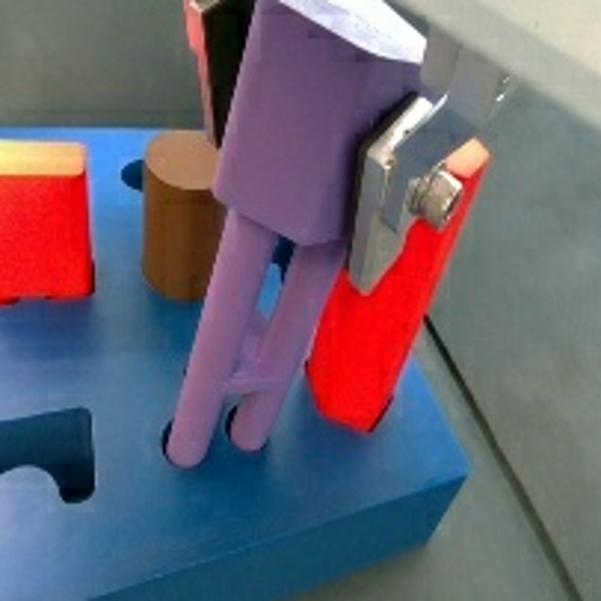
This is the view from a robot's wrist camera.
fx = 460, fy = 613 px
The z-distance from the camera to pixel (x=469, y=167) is fifteen centimetres.
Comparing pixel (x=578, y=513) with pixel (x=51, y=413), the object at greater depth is pixel (x=578, y=513).
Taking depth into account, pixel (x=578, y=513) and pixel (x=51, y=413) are twenty-six centimetres apart.
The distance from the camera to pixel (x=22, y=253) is nineteen centimetres.
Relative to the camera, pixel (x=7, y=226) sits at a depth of eighteen centimetres.
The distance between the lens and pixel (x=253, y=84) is twelve centimetres.
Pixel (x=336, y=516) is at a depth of eighteen centimetres.
